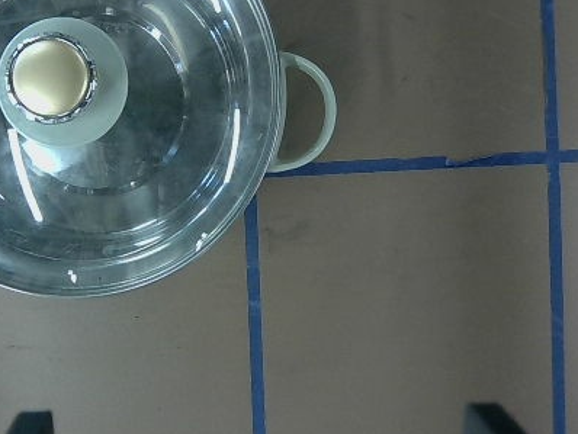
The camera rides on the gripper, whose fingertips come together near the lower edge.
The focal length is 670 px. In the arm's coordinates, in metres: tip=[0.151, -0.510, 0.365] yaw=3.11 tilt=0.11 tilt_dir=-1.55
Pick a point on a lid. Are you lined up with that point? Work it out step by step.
Lid: at (76, 84)
Spot straight below the gripper: (224, 255)
Gap right in the picture ≈ -0.074 m
Gap up in the picture ≈ 0.106 m
Picture right, in the arm's axes = (cos(yaw), sin(yaw)) = (cos(3.11), sin(3.11)) = (-1.000, 0.032)
Picture up, in the arm's axes = (-sin(yaw), cos(yaw)) = (-0.032, -1.000)
Move = gap right * picture right + gap up * picture up = -0.074 * (-1.000, 0.032) + 0.106 * (-0.032, -1.000) = (0.071, -0.108) m
Goal = tip + move = (0.151, -0.510) + (0.071, -0.108) = (0.222, -0.618) m
Length of the move = sqrt(0.071^2 + (-0.108)^2) = 0.129 m
Lined up (within 0.02 m)? 0.129 >= 0.02, so no
